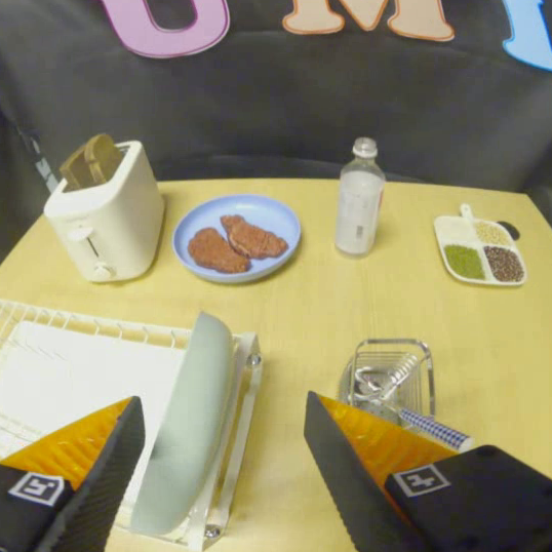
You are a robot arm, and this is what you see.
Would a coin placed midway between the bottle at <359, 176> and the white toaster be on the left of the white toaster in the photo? No.
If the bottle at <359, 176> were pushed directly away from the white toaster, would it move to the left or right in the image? Right.
